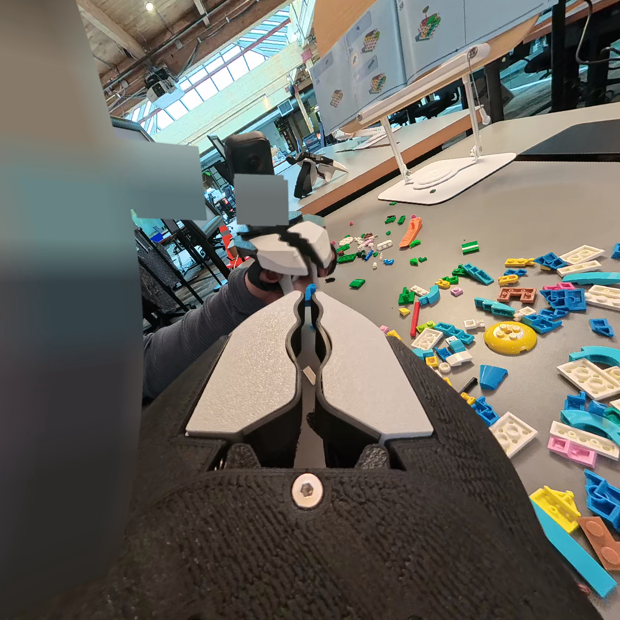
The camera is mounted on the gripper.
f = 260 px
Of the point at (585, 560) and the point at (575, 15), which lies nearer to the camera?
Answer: Depth-wise, of the point at (585, 560) and the point at (575, 15), the nearer is the point at (585, 560).
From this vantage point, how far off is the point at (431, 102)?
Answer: The image puts the point at (431, 102) at a depth of 342.1 cm.
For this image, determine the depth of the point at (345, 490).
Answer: The point at (345, 490) appears at a camera distance of 4.9 cm.
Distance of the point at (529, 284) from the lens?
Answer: The distance from the camera to the point at (529, 284) is 22.6 cm.
